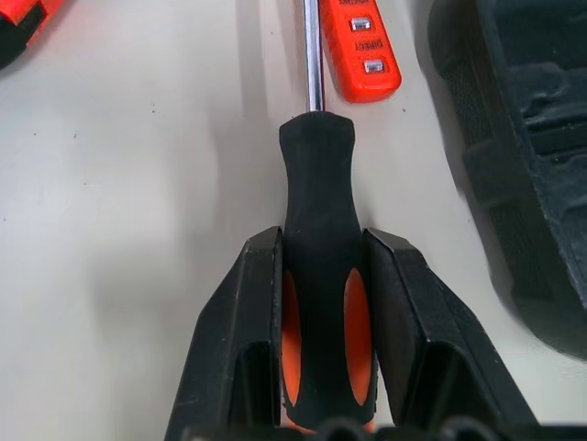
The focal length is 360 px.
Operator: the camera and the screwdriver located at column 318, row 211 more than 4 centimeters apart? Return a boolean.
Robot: true
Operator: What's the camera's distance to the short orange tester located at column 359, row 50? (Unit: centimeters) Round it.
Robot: approximately 11 centimeters
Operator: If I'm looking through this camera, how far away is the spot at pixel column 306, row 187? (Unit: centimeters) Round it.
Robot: approximately 9 centimeters
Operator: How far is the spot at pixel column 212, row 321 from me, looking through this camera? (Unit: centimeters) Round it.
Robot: approximately 6 centimeters
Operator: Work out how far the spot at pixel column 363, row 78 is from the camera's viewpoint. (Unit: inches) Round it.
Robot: approximately 4 inches
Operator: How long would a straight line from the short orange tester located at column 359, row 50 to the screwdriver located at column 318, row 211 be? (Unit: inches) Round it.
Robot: approximately 2 inches
